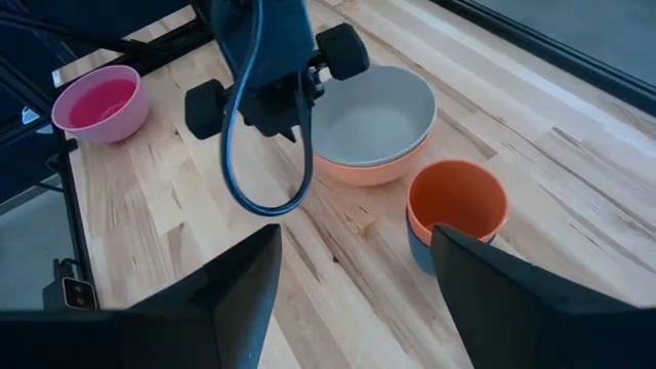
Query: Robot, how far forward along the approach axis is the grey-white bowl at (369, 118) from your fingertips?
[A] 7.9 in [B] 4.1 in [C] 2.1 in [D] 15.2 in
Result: [D] 15.2 in
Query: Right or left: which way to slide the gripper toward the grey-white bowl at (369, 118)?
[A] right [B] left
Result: [A] right
